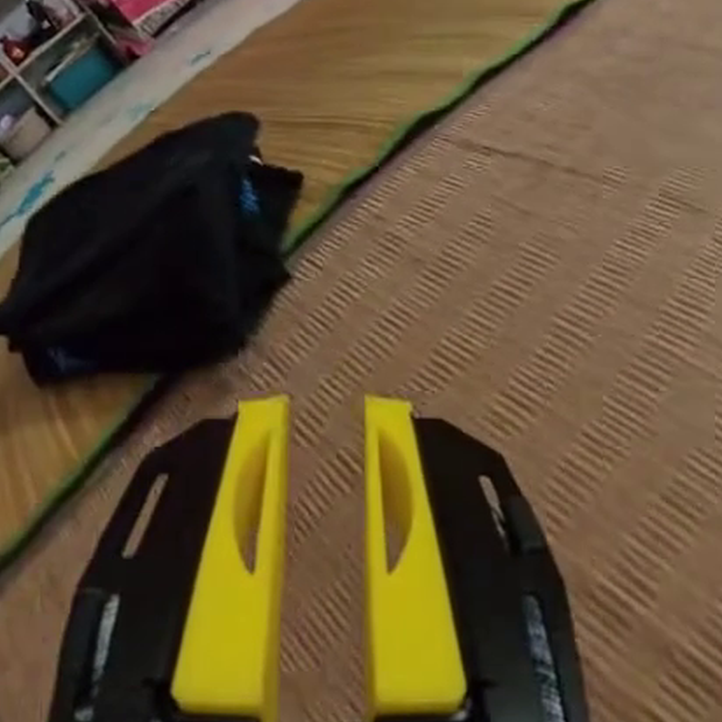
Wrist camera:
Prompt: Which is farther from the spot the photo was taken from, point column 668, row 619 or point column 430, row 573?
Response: It would be point column 668, row 619.

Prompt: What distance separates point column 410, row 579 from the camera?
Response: I'd say 2.8 inches.

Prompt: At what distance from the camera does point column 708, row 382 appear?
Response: 7.1 inches.

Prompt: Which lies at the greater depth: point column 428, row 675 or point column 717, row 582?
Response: Point column 717, row 582 is further away.

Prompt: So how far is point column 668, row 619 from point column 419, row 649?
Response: Somewhere around 5.4 inches.

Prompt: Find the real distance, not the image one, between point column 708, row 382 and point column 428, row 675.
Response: About 7.4 inches apart.

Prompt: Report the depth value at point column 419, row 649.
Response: Roughly 2.4 inches from the viewpoint.

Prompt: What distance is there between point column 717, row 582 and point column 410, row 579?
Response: That's roughly 5.6 inches.

